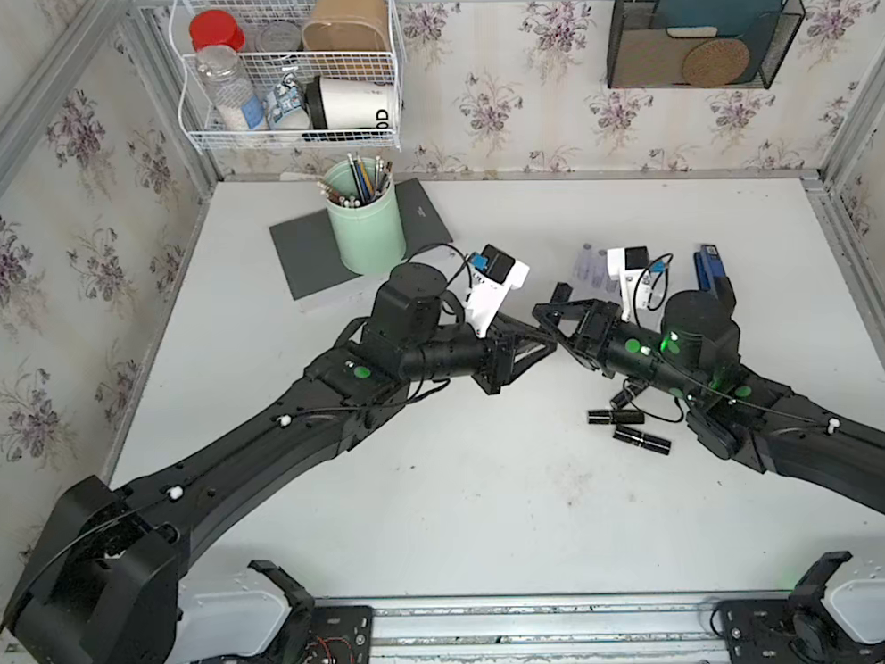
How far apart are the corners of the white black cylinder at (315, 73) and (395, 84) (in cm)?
11.6
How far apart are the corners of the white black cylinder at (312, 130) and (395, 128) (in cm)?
11.9
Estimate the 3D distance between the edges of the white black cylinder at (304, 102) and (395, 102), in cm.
12.8
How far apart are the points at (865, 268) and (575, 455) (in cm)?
65.4
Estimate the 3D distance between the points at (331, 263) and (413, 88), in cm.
33.9
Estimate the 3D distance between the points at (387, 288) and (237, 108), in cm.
46.9
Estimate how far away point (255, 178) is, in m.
1.254
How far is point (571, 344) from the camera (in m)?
0.706
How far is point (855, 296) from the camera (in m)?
1.076
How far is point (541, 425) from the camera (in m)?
0.917
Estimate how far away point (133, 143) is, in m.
1.026
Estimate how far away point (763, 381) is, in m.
0.648
